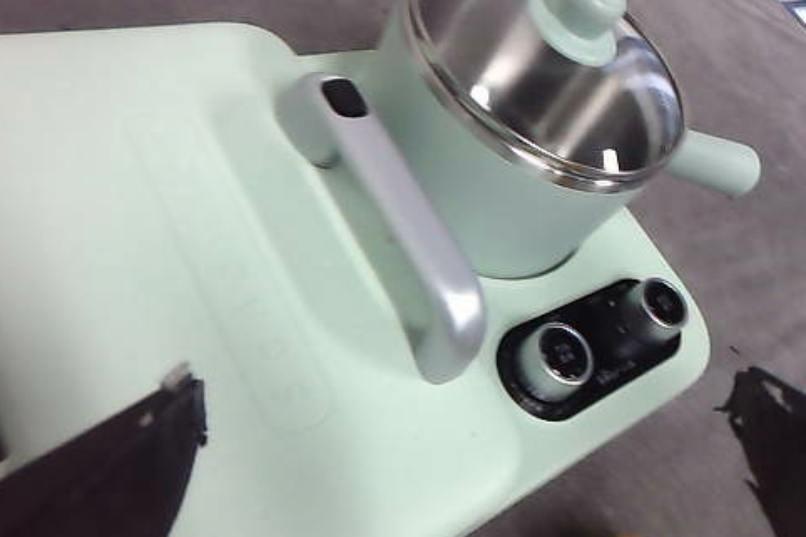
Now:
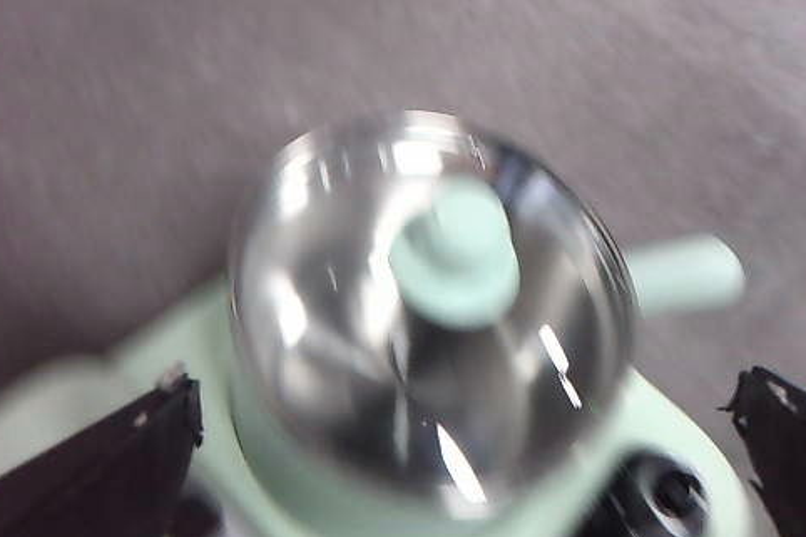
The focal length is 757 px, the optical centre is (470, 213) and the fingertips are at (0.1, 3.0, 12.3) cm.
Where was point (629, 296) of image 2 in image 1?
[679, 120]
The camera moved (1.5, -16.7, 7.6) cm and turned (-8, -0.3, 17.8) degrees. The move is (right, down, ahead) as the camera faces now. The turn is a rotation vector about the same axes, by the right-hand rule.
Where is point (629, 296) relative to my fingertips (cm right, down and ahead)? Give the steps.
Same point in image 1: (679, 120)
Lens distortion: small
With the camera's turn undone = (679, 120) rotated by (8, 0.3, -17.8) degrees = (634, -51)
Disparity in y = -51 - 296 = -347 px
Pixels from centre = -51 - 213 = -264 px
Depth = (focal length · move down - pixels from centre · move ahead) / disparity = (757 · (-16.7) - (-264) · 7.6) / (-347) = (-12641.9 - (-2006.4)) / (-347) = -10635.5 / (-347) = 30.6 cm
Right of the camera = (x - centre x) · depth / focal length = (629 - 470) · 30.6 / 757 = 6.4 cm
Down from the camera = (y - centre y) · depth / focal length = (296 - 213) · 30.6 / 757 = 3.4 cm
Offset = (right, down, depth) - fingertips = (6.4, 3.4, 30.6) - (0.1, 3.0, 12.3) = (6.3, 0.4, 18.3) cm
Is that point where the fingertips would close? no
